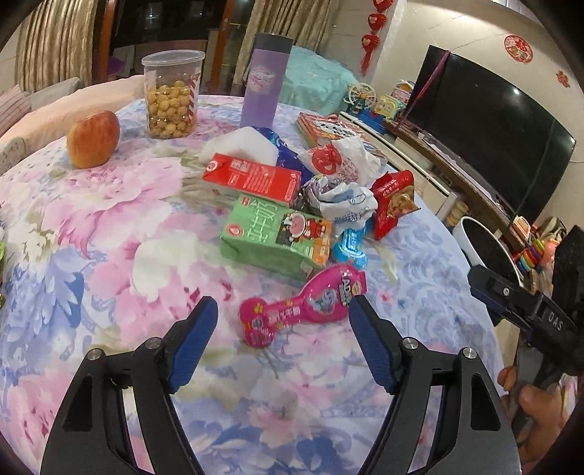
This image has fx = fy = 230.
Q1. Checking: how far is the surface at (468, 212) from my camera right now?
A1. Roughly 987 mm from the viewpoint.

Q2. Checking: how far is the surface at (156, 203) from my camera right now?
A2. Roughly 205 mm from the viewpoint.

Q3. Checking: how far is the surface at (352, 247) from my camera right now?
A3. Roughly 214 mm from the viewpoint.

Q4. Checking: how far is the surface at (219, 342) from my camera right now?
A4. Roughly 136 mm from the viewpoint.

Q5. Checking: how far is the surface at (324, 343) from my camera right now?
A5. Roughly 152 mm from the viewpoint.

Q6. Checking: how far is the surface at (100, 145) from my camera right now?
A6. Roughly 211 mm from the viewpoint.

